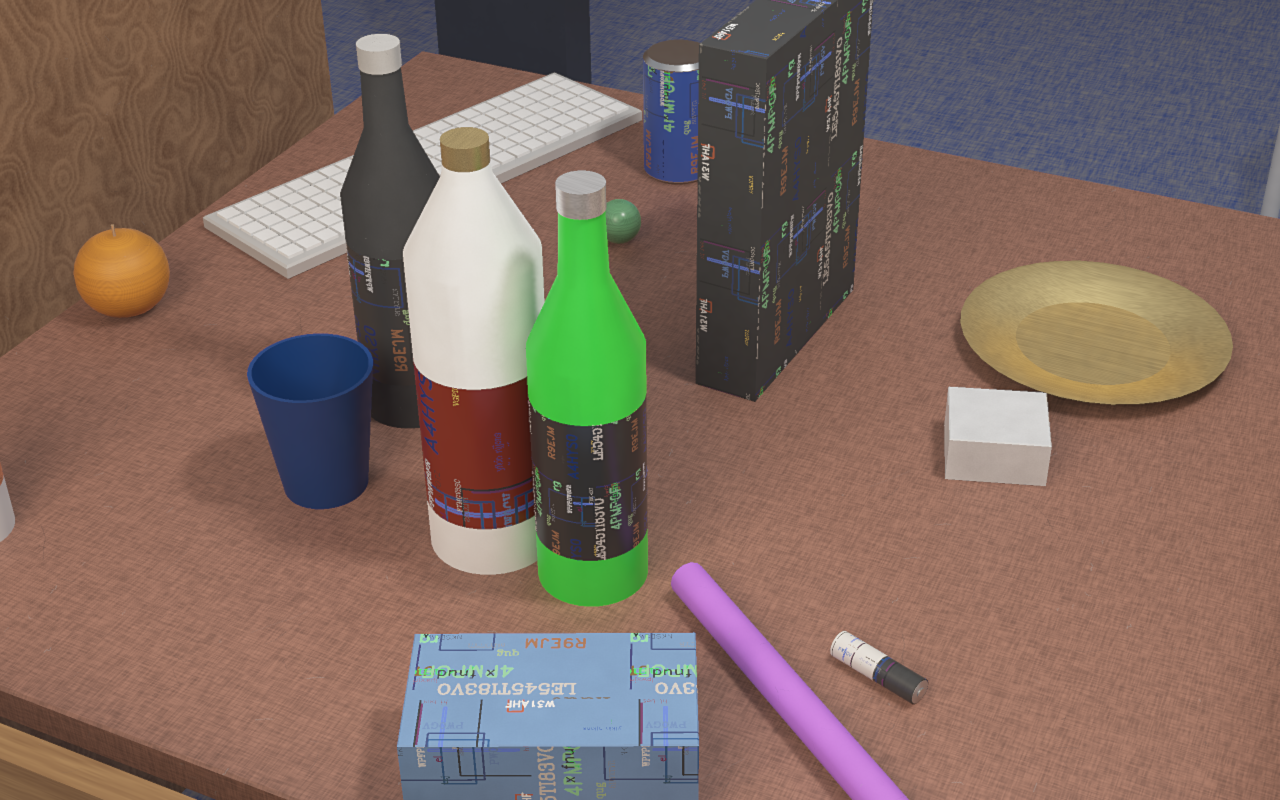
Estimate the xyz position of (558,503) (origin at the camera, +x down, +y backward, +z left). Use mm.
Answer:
(67, -1157, 53)

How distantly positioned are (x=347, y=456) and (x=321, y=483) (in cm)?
2.8

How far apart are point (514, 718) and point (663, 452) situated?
359mm

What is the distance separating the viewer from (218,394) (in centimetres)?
141.1

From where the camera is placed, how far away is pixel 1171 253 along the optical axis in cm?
157.7

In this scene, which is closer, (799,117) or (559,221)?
(559,221)

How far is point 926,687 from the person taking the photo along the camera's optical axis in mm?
1123

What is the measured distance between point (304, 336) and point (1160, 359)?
67.6 cm

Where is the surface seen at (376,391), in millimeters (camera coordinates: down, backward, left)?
(-6, -1360, 201)

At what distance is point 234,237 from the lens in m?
1.59

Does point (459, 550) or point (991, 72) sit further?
point (991, 72)

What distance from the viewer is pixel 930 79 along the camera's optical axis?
12.246 ft

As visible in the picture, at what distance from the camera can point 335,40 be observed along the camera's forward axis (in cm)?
392.7

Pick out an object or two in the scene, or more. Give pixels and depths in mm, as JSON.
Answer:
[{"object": "bottle", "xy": [588, 415], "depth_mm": 1110}, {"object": "box", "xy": [551, 717], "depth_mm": 1026}]

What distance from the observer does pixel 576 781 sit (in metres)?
1.02

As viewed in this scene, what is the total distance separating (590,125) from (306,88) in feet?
1.36

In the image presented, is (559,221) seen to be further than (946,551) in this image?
No

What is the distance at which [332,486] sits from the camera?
1277 millimetres
